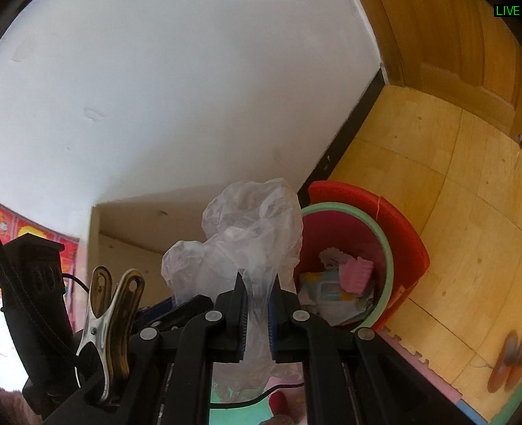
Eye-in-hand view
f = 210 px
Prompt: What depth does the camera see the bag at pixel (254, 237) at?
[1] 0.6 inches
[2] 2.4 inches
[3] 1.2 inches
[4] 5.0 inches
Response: 4

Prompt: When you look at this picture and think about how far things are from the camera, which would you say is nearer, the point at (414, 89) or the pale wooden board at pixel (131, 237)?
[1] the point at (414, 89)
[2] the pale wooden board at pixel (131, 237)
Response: 2

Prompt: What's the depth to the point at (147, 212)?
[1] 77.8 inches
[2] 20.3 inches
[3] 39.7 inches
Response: 2

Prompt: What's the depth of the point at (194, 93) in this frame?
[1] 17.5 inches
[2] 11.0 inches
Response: 1

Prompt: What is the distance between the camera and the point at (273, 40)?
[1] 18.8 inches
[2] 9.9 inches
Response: 1

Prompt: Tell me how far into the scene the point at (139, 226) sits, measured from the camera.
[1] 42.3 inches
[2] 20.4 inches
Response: 2

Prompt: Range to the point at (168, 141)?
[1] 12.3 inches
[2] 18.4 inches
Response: 2

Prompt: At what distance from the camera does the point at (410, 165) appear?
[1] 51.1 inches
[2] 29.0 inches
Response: 2

